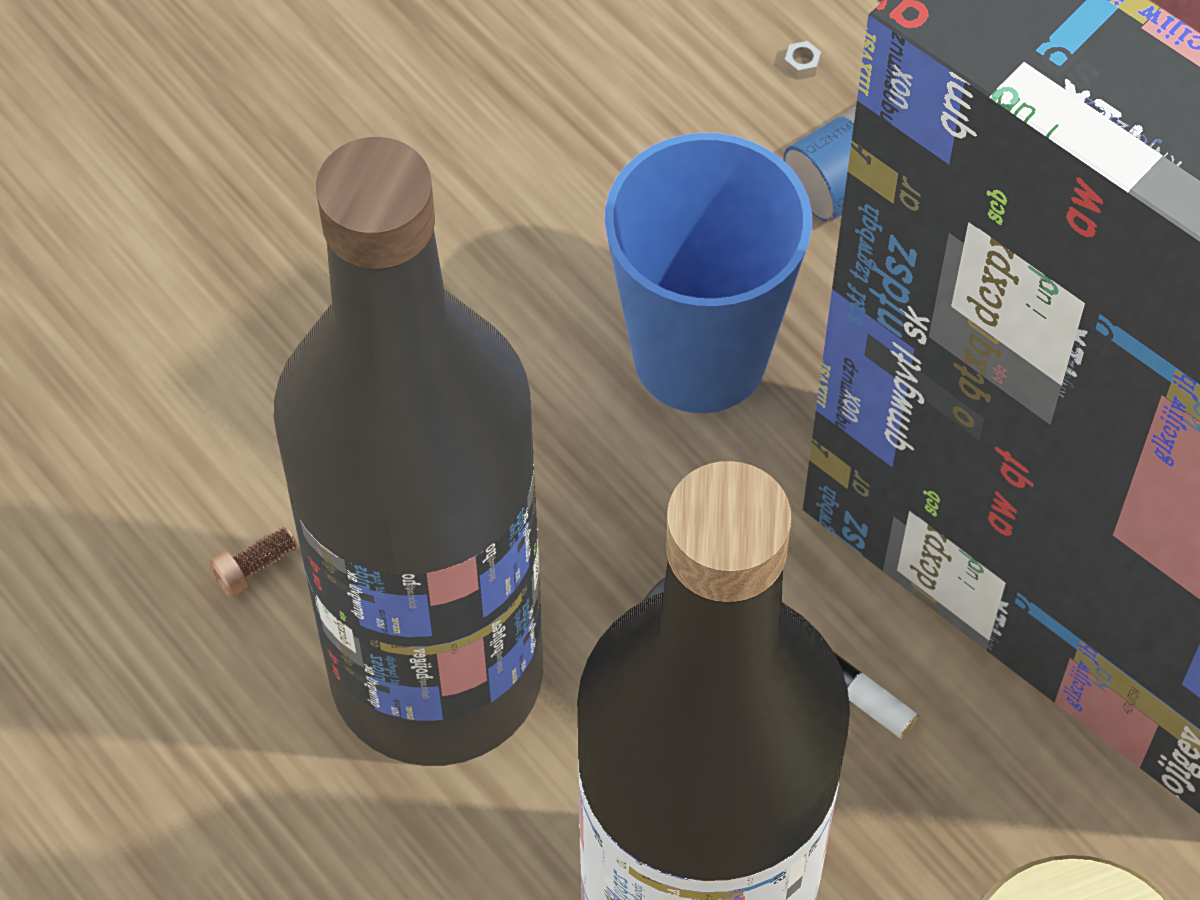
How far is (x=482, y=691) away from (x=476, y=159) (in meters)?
0.256

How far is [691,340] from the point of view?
0.975m

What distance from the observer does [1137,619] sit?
0.891 metres

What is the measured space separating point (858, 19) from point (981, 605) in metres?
0.279

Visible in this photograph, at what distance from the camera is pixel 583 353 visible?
3.436 feet

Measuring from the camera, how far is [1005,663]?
98.3 centimetres

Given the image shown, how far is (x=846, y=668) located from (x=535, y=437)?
14.8 cm

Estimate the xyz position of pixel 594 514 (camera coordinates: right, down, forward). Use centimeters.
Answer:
(-0.2, 2.3, 101.4)

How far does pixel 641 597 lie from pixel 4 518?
23.4cm

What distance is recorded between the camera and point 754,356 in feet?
3.286

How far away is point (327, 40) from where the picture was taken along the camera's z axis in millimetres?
1118

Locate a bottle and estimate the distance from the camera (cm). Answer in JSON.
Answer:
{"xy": [411, 479], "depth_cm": 79.5}

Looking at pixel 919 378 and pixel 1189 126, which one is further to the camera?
pixel 919 378

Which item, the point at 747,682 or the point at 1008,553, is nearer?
the point at 747,682

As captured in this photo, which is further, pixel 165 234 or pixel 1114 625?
pixel 165 234

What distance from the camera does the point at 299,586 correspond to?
1.000 m

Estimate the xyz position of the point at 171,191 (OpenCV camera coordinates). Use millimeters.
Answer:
(-167, -101, 1083)

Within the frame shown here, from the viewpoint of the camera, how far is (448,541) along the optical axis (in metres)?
0.822

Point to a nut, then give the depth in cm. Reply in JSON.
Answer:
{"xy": [805, 52], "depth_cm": 111.0}
